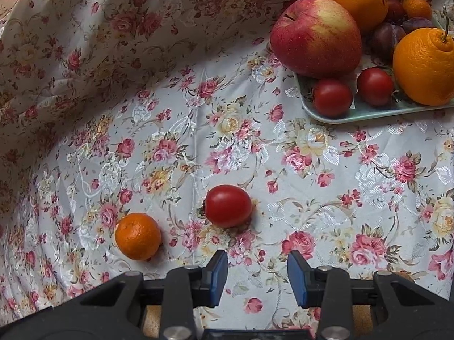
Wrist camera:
Input: Between the reddish fruit at (374, 82) and the apple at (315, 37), which one is actually smaller?
Output: reddish fruit
Input: Someone wants to drag the reddish fruit at (374, 82) to the red tomato at (227, 206). Do they drag it right or left in the picture?
Output: left
Input: The red tomato at (227, 206) stays where it is. Does the reddish fruit at (374, 82) need to move up or down in the image to get there?
Output: down
